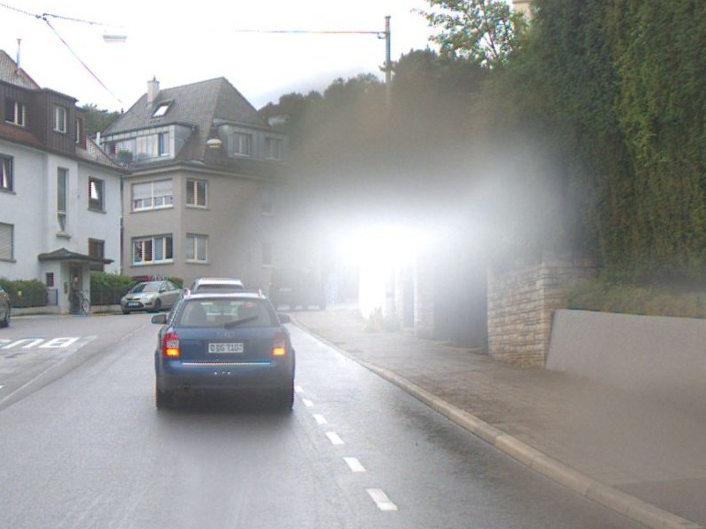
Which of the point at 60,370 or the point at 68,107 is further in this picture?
the point at 68,107

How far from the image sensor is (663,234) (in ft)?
60.9

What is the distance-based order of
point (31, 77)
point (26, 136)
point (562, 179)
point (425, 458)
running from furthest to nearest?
1. point (31, 77)
2. point (26, 136)
3. point (562, 179)
4. point (425, 458)

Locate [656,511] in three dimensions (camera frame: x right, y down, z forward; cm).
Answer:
(203, 159, 973)

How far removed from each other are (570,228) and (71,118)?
50.5 meters

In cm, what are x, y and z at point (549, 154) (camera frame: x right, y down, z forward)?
(300, -161, 2220)

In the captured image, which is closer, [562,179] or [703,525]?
[703,525]

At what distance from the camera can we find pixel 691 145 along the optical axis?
55.5 ft

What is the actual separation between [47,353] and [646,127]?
14582 mm

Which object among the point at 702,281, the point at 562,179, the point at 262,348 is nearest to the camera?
the point at 262,348

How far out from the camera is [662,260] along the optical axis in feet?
61.7

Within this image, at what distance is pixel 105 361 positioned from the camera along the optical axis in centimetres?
2548

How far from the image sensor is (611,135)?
64.3 ft

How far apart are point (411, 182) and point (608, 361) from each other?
14346 millimetres

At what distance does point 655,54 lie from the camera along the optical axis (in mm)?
17220

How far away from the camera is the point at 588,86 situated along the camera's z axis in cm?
2020

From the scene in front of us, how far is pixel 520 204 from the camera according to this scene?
23.4 metres

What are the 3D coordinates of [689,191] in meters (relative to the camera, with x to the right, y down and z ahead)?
(3.97, -0.82, 17.28)

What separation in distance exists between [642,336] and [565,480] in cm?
704

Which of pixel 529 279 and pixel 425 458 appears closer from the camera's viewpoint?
pixel 425 458

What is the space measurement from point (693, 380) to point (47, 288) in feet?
174

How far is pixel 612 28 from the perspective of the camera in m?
18.6

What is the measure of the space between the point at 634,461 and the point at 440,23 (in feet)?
50.9
